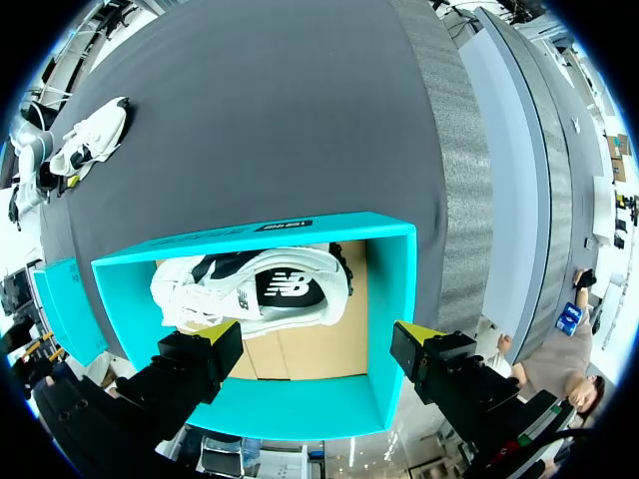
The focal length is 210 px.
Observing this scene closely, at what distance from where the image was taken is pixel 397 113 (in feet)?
0.828

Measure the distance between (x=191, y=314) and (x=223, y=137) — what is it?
0.244 metres

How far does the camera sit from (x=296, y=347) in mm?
319

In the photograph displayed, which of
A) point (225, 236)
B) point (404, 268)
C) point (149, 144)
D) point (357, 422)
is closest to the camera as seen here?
point (404, 268)

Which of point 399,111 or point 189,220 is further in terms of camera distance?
point 189,220

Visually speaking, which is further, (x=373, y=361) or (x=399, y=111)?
(x=373, y=361)

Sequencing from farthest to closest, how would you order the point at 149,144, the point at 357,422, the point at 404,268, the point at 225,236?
the point at 149,144 → the point at 357,422 → the point at 225,236 → the point at 404,268

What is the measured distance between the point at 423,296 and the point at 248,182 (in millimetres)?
324

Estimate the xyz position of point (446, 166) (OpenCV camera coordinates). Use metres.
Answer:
(0.202, -0.123, 0.271)

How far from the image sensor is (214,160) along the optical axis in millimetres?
263

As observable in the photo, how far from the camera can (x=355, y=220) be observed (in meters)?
0.199

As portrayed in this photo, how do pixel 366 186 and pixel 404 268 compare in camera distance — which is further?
pixel 366 186

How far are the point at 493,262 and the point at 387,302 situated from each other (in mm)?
290

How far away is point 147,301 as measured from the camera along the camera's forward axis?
0.827ft

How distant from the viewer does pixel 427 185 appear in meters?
0.274

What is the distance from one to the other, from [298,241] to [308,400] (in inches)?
11.90

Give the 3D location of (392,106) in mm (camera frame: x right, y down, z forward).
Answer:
(111, -205, 250)

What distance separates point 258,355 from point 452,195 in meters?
0.423

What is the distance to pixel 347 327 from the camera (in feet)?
1.026

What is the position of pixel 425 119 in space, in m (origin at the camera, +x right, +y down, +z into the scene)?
(0.167, -0.193, 0.253)

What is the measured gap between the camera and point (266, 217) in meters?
0.281

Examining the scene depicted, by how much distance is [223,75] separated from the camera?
0.761 ft

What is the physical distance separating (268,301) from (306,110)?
0.262 metres
